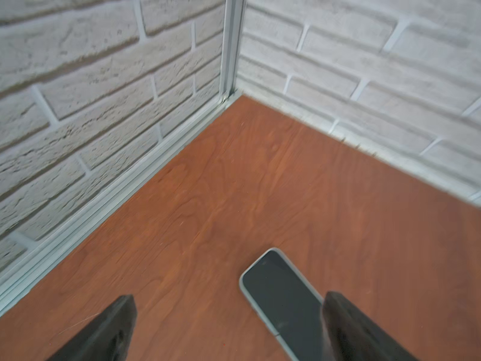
Query: how far the phone at (284, 300) from gripper fingers
(Unit: inches) Roughly is fine.
Result: 8 in away.
